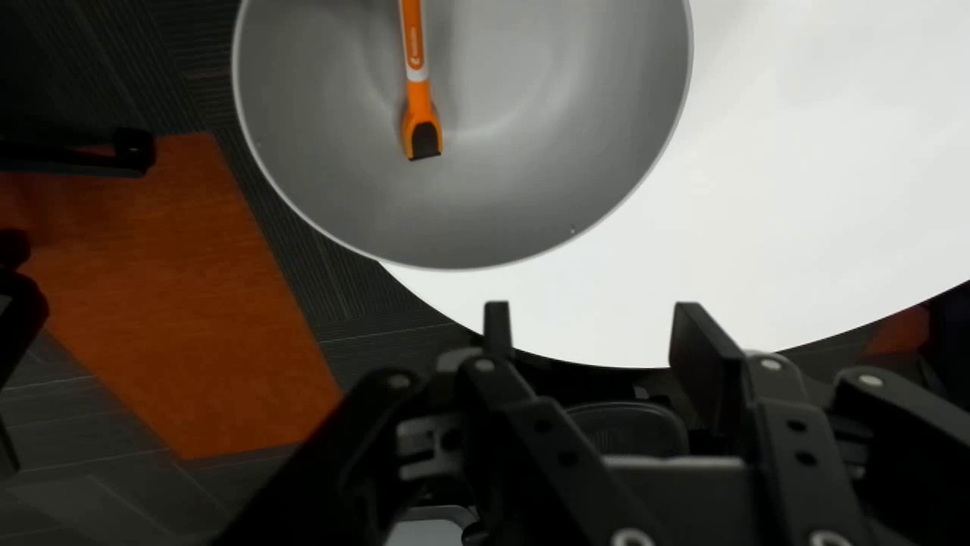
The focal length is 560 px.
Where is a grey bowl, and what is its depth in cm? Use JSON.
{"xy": [561, 73], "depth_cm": 29.2}
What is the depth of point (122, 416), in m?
1.71
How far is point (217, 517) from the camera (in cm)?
231.5
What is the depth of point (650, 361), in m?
0.51
